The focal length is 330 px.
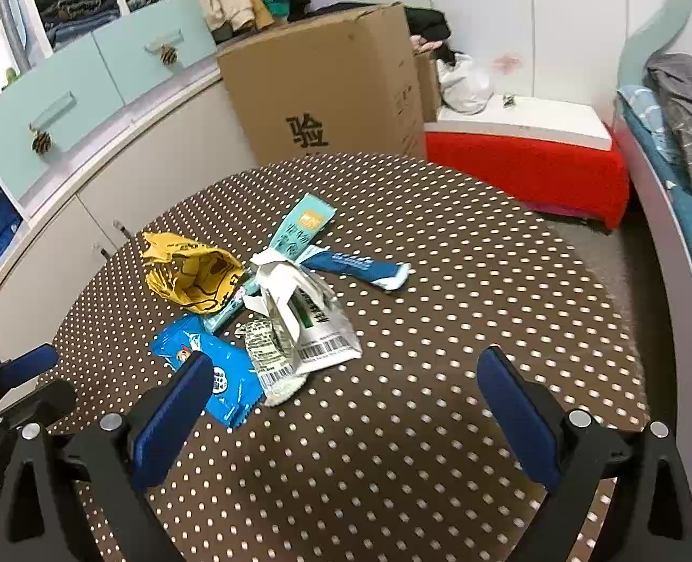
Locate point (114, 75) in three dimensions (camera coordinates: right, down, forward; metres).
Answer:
(-0.581, -0.500, 0.546)

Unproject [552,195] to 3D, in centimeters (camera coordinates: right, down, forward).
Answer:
(74.0, -29.3, 98.7)

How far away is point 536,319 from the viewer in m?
0.185

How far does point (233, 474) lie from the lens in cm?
16.7

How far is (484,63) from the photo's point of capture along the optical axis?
1.010 m

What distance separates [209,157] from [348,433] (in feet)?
2.788

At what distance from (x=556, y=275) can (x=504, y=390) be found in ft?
0.504

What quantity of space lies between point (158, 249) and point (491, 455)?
26.2 centimetres

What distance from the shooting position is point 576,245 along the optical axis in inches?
39.81

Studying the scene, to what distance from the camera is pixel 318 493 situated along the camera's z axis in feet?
0.502

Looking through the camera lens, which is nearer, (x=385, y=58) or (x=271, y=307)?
(x=271, y=307)

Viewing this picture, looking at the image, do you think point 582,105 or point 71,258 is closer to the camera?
point 71,258

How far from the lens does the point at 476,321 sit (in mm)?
197

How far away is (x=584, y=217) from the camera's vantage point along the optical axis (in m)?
1.070

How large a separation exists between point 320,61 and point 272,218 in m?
0.516

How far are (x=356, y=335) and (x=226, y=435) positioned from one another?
0.108m

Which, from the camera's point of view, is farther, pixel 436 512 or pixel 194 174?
pixel 194 174

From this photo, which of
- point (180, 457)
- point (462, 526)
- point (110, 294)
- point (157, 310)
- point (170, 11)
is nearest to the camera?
point (462, 526)

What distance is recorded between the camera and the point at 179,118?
2.246 ft

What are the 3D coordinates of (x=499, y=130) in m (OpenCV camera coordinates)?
(0.522, -0.503, 0.946)

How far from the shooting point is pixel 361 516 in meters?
0.140

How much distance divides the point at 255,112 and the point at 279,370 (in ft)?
2.674

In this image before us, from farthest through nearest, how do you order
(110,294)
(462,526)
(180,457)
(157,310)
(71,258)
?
(71,258) → (110,294) → (157,310) → (180,457) → (462,526)
